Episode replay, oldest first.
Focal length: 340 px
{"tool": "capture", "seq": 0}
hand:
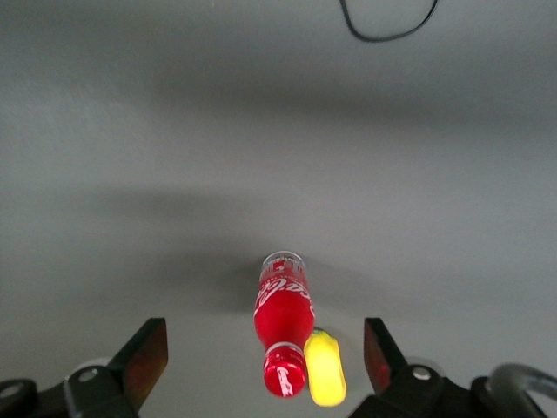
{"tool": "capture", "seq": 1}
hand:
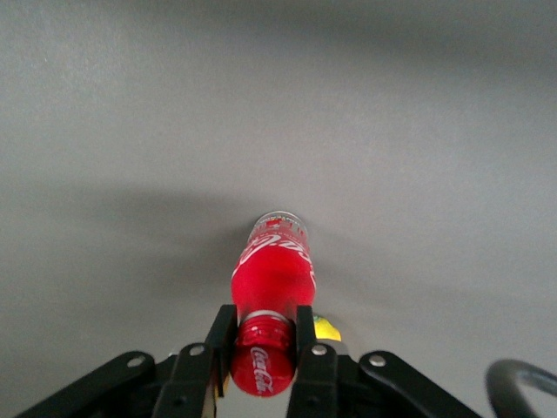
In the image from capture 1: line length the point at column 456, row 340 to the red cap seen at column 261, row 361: 10.6in.
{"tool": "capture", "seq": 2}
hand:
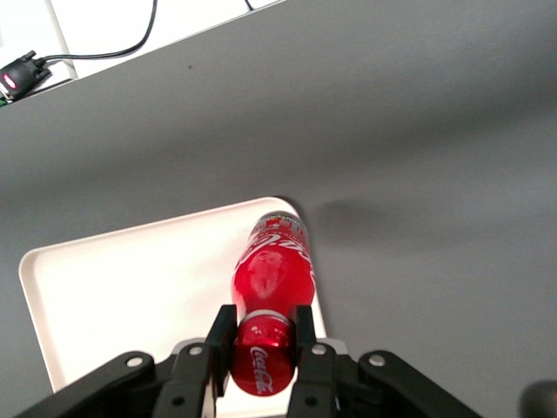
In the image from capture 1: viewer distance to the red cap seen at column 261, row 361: 4.7in.
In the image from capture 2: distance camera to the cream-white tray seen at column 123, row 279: 16.2in.
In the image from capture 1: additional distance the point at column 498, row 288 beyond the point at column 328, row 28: 1.6in.
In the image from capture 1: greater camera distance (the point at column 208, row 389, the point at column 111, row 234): The point at column 111, row 234.
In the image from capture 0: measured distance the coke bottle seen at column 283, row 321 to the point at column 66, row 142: 11.4in.
